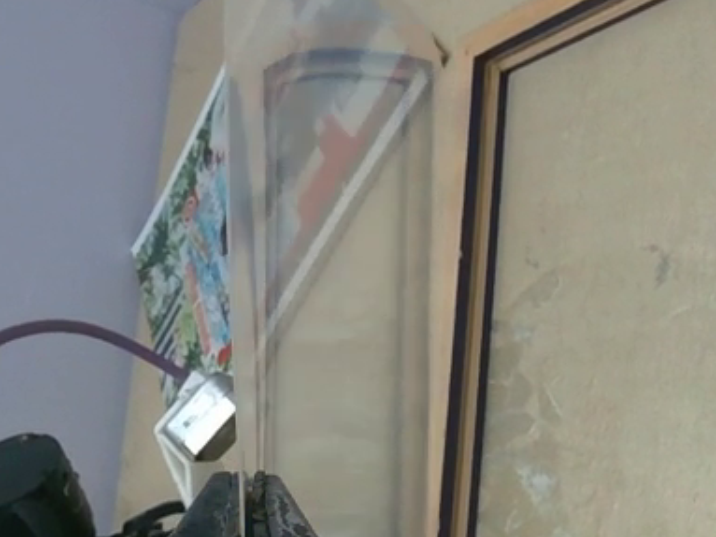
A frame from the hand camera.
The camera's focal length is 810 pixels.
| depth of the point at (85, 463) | 81 cm |
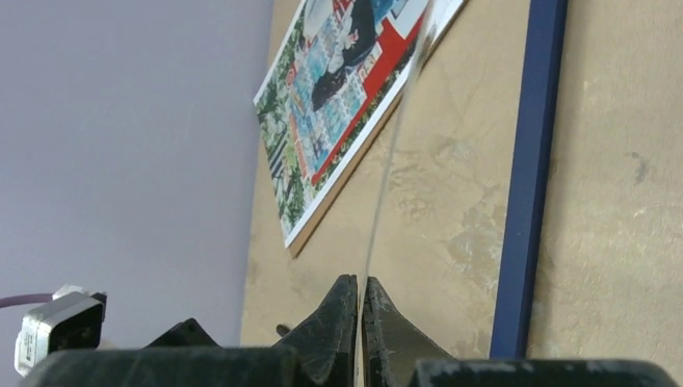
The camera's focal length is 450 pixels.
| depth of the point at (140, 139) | 71 cm |
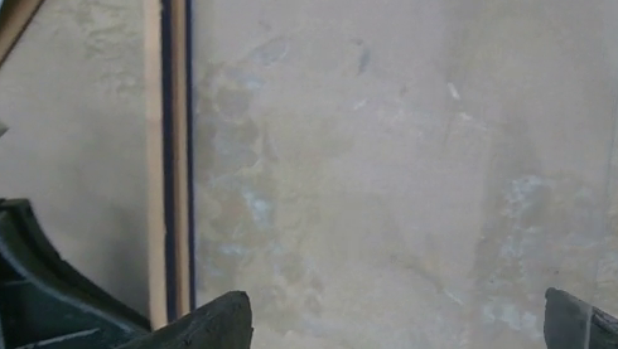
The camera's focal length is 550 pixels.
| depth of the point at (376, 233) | 28 cm |
